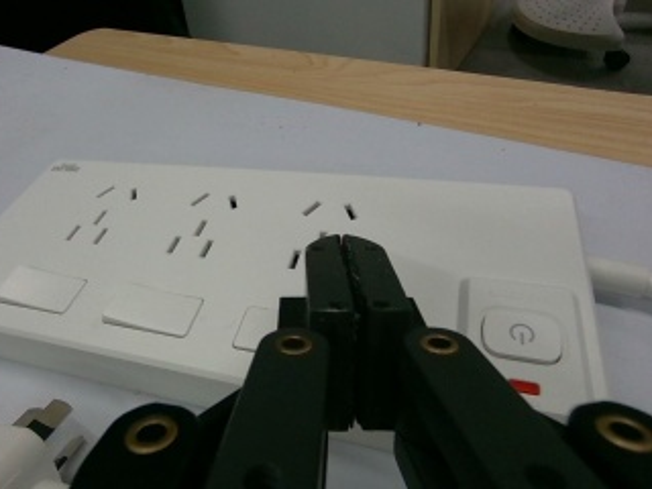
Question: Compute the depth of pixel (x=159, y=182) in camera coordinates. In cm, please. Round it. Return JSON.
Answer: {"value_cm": 17}

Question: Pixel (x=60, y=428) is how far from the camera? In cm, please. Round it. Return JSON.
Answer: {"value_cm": 13}

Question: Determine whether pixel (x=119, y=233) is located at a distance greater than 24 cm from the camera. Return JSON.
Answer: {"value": false}

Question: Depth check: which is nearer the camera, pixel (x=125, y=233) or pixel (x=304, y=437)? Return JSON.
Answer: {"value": "pixel (x=304, y=437)"}

